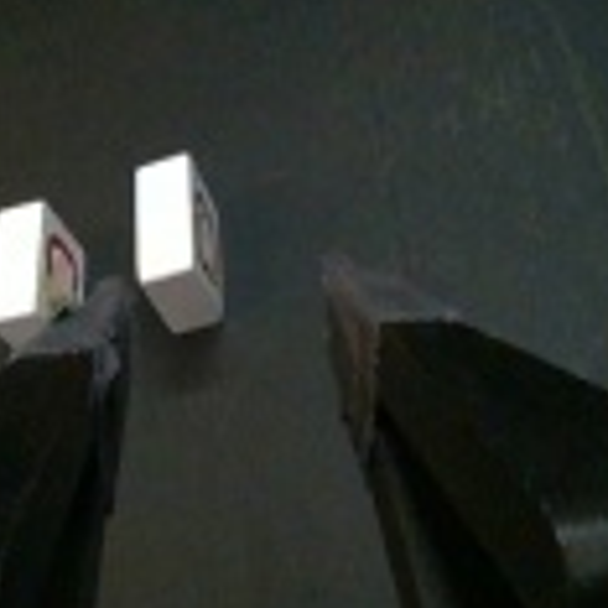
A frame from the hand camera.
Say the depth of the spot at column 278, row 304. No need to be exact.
approx. 33 cm
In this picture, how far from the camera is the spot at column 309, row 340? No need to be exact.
approx. 32 cm
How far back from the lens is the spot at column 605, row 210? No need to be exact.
approx. 30 cm
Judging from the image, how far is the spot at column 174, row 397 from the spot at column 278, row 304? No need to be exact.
approx. 5 cm
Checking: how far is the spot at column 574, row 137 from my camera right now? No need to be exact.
approx. 31 cm
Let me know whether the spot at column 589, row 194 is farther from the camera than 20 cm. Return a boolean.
true
